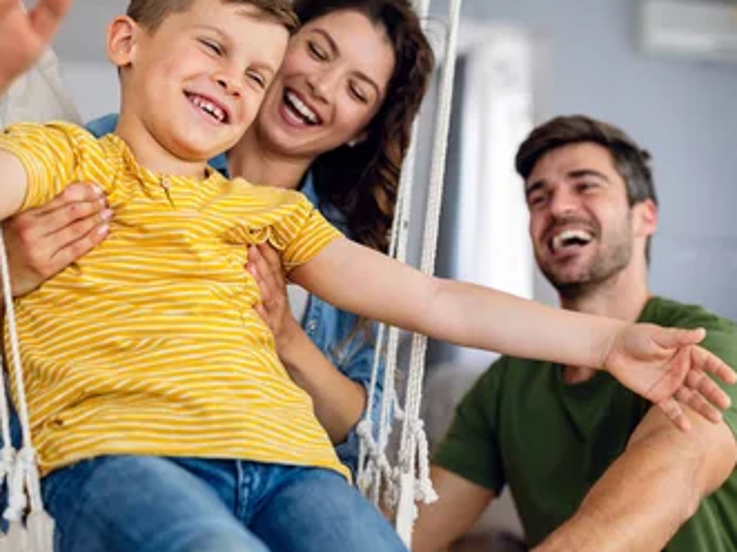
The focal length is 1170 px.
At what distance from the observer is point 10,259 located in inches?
43.2

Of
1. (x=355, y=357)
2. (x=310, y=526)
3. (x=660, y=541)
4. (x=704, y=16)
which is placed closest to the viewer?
(x=310, y=526)

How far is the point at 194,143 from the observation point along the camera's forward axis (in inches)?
45.6

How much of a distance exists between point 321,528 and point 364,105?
708 mm

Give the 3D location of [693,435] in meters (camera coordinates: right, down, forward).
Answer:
(0.35, 0.17, 1.26)

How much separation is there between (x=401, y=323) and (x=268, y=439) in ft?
0.79

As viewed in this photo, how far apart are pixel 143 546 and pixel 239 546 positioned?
7 centimetres

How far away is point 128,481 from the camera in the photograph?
0.96 meters

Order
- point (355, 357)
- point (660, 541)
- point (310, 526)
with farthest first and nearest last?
1. point (355, 357)
2. point (660, 541)
3. point (310, 526)

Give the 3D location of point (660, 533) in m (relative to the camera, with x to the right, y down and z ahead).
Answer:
(0.30, 0.26, 1.18)

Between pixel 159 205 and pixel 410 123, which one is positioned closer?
pixel 159 205

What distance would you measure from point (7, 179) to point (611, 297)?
0.92 metres

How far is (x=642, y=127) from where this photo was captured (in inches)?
207

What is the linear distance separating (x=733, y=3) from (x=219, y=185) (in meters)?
4.64

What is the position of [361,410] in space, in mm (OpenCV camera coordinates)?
(-7, 162, 1417)

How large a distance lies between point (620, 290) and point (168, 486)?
35.7 inches

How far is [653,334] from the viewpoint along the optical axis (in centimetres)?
112

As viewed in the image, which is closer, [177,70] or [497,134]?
[177,70]

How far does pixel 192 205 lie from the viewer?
1149 millimetres

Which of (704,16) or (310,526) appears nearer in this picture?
(310,526)

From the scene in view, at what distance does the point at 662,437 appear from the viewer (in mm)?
1251

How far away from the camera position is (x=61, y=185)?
1093mm

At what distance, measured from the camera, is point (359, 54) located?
1547mm
